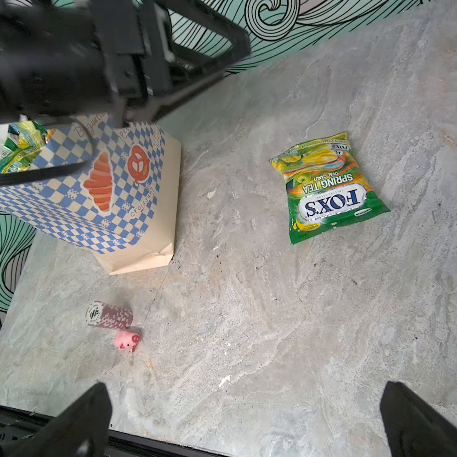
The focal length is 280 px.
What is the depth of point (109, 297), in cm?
55.9
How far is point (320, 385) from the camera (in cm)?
35.3
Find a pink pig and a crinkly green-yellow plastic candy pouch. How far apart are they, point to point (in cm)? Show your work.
Pink pig: pixel (126, 338), depth: about 47.1 cm
Crinkly green-yellow plastic candy pouch: pixel (333, 199), depth: about 40.0 cm
Difference across the image: about 39.4 cm
Depth difference = 47.1 - 40.0 = 7.1 cm
Distance = sqrt(difference across the image^2 + depth difference^2) = sqrt(39.4^2 + 7.1^2) = 40.0 cm
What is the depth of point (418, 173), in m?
0.401
